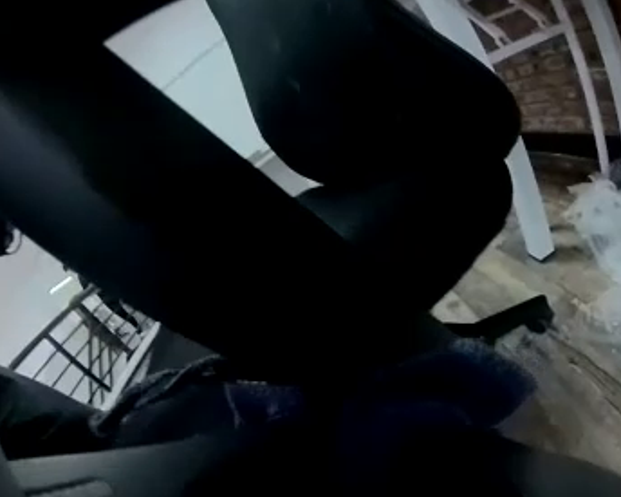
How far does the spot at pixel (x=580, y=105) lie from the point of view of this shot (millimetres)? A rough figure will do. 609 mm.
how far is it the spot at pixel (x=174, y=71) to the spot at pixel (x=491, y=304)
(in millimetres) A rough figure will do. 3625 mm.
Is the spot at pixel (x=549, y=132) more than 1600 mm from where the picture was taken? Nope.
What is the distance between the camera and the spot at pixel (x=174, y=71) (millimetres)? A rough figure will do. 2735 mm.
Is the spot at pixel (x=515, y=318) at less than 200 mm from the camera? Nope.
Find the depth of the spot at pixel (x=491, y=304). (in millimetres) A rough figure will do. 568 mm.
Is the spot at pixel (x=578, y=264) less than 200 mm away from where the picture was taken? Nope.
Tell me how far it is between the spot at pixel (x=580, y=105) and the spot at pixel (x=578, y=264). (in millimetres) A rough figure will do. 633 mm.
